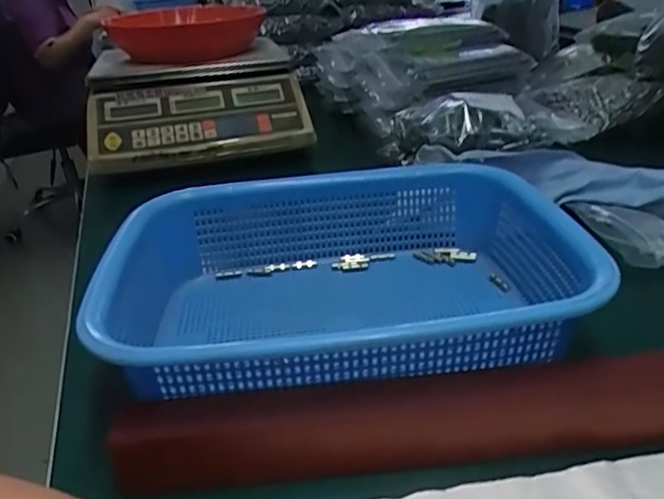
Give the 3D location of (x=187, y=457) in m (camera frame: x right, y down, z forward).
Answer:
(-0.070, 0.101, 0.269)

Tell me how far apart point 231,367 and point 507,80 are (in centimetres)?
55.6

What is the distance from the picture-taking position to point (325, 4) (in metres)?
0.96

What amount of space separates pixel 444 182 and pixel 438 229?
3.8cm

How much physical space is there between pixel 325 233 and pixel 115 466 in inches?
9.30

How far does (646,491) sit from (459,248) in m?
0.23

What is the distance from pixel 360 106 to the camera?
2.425 feet

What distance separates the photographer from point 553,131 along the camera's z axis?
21.92 inches

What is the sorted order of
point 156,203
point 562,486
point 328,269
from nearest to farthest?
point 562,486 < point 156,203 < point 328,269

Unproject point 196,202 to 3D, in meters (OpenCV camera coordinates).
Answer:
(-0.102, -0.035, 0.416)

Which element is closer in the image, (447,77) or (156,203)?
(156,203)

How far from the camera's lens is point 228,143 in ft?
2.02

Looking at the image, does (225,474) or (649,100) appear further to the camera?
(649,100)

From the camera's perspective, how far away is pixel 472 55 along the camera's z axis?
2.301 ft

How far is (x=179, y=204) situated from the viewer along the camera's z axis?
0.41 meters

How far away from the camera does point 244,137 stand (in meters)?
0.64

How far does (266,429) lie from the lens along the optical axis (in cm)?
26.8

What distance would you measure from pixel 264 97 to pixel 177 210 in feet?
1.03

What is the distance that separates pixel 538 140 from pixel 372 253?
0.23 metres

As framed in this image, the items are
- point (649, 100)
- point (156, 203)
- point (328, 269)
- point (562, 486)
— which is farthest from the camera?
point (649, 100)

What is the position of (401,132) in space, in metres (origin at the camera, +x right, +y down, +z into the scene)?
(0.075, -0.126, 0.597)

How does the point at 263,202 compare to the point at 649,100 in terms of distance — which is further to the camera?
the point at 649,100

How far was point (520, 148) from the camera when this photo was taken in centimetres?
55.1
